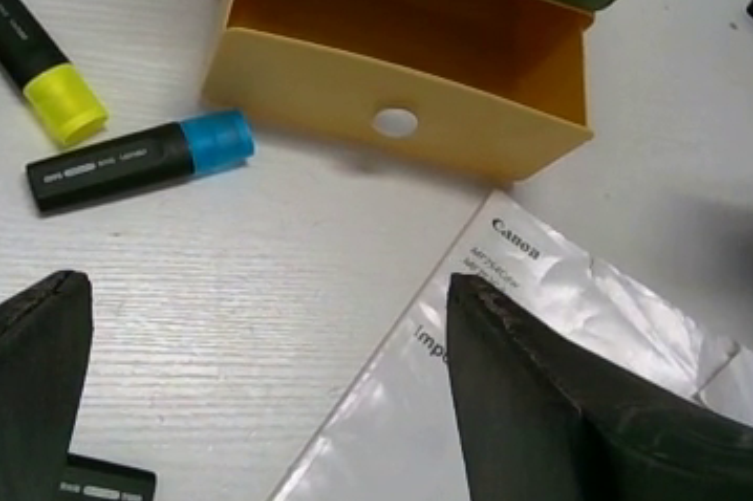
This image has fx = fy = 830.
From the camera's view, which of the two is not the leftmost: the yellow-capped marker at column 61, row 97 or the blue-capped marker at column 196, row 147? The blue-capped marker
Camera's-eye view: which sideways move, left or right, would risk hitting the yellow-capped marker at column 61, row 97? Left
